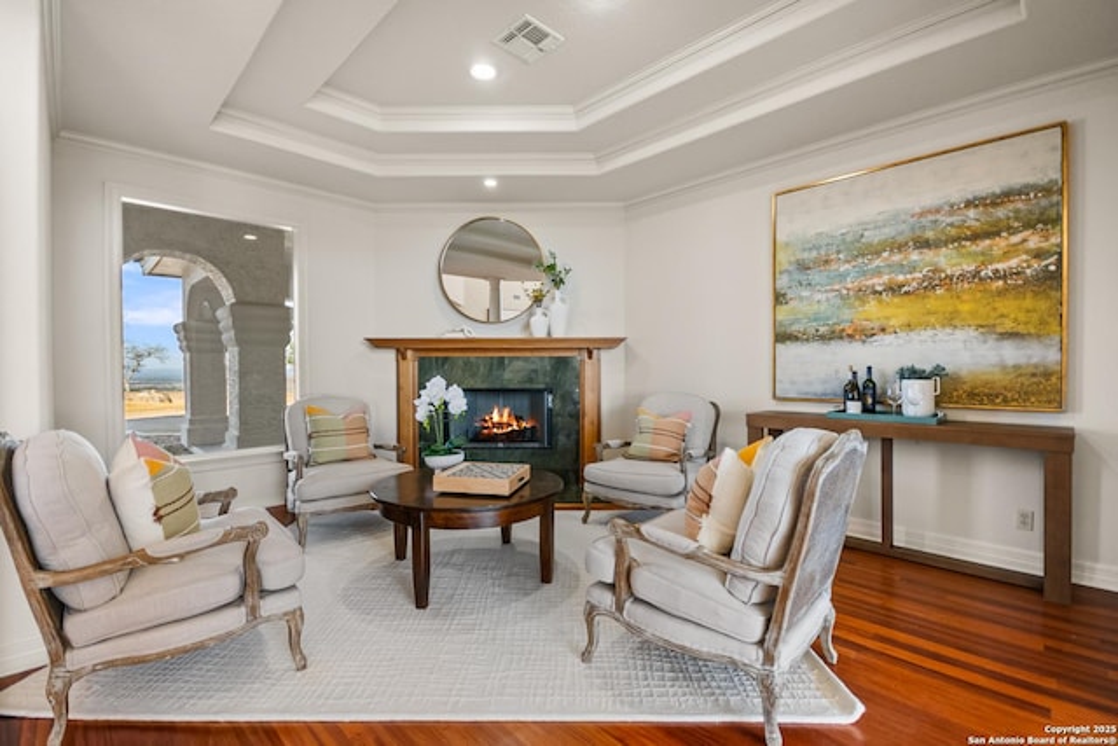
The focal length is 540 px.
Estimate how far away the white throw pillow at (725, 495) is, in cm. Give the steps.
Opposite edges: (738, 453), (710, 553)
Actual size ≈ 39.0 cm
Size in the image = √((738 − 710)² + (553 − 453)²) = 104 px
Distance from the camera = focal length × actual size ÷ size in the image = 540 × 39.0 ÷ 104 = 202.5 cm
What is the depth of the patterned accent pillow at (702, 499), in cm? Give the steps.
Opposite edges: (713, 457), (695, 540)
Actual size ≈ 35.7 cm
Size in the image = √((713 − 695)² + (540 − 457)²) = 85 px
Distance from the camera = focal length × actual size ÷ size in the image = 540 × 35.7 ÷ 85 = 226.8 cm
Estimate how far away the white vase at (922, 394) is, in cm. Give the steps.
Opposite edges: (920, 377), (920, 418)
Actual size ≈ 24.3 cm
Size in the image = 418 − 377 = 41 px
Distance from the camera = focal length × actual size ÷ size in the image = 540 × 24.3 ÷ 41 = 320.0 cm
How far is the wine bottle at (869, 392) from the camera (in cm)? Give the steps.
Opposite edges: (869, 365), (869, 413)
Actual size ≈ 31.2 cm
Size in the image = 413 − 365 = 48 px
Distance from the camera = focal length × actual size ÷ size in the image = 540 × 31.2 ÷ 48 = 351.0 cm
